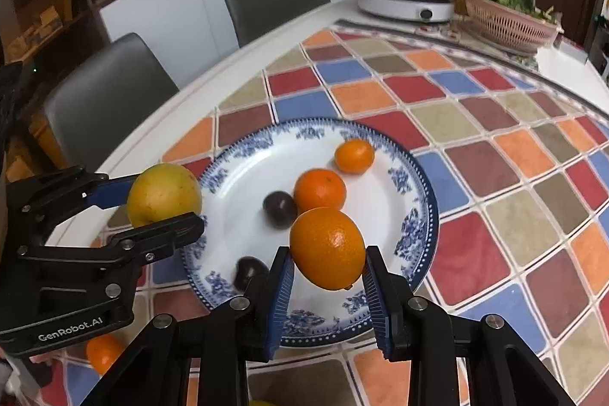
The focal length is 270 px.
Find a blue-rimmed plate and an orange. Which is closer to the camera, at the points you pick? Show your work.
Blue-rimmed plate: pixel (391, 202), depth: about 21.4 cm
Orange: pixel (327, 244), depth: about 10.0 cm
Depths: 10.0 < 21.4
Answer: orange
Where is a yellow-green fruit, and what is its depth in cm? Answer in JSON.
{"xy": [167, 190], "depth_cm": 12.6}
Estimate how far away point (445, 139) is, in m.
0.264
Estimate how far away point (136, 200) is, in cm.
12.0
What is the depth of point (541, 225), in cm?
18.9
